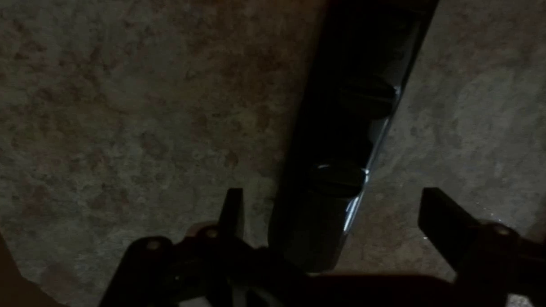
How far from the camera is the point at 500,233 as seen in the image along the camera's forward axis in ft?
0.374

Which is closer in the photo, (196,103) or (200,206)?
(196,103)

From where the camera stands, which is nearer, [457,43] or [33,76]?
[33,76]

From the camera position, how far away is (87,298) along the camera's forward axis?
0.694 ft

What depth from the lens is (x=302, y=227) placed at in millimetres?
191

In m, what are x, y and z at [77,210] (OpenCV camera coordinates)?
(-0.109, 0.032, 0.184)

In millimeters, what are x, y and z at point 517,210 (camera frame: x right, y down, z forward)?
(173, 41, 233)

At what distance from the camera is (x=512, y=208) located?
0.758ft

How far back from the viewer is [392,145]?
0.197 meters

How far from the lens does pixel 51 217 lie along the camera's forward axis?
0.183 meters

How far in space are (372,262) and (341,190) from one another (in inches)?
3.50

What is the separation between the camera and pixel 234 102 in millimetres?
170

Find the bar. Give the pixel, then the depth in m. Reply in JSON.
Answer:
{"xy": [337, 132], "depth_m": 0.164}

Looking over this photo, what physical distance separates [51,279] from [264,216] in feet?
0.445

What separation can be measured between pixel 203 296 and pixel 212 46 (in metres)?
0.110

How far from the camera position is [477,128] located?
0.656 ft

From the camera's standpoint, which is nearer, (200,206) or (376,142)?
(376,142)
